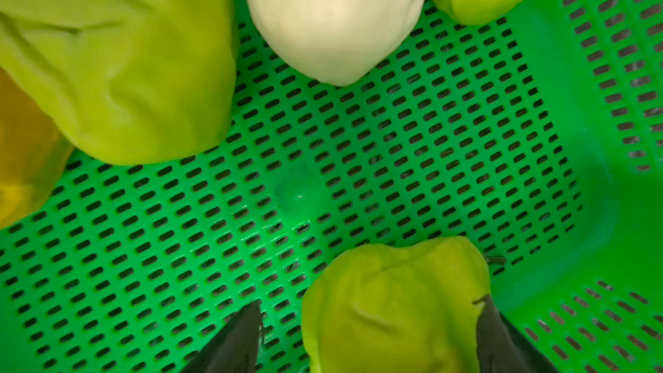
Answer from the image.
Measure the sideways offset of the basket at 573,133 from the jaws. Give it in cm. 10.9 centimetres to the right.
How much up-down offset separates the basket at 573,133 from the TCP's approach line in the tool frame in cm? 3.0 centimetres up.
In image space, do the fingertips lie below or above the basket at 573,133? Below.
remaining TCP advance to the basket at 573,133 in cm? About 7.8 centimetres.
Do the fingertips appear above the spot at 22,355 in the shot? Yes.
